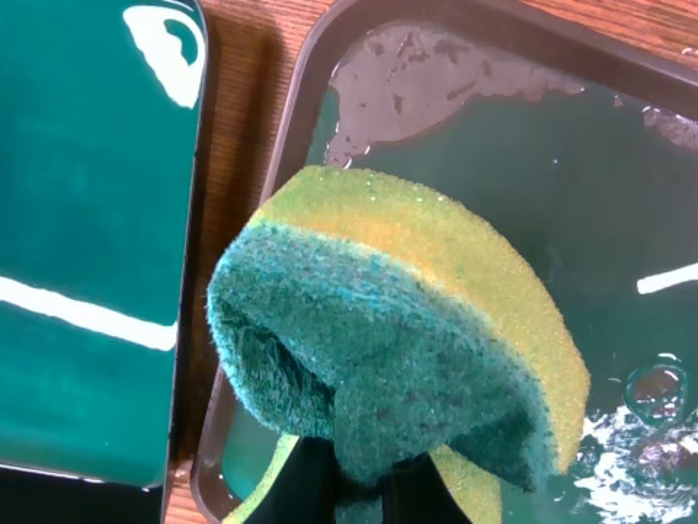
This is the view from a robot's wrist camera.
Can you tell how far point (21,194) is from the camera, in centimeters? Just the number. 21.4
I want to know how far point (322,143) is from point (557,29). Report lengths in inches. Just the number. 4.0
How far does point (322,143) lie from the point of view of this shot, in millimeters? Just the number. 203
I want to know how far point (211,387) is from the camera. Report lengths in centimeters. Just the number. 24.6
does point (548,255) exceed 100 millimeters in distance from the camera yes
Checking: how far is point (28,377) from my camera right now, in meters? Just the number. 0.248
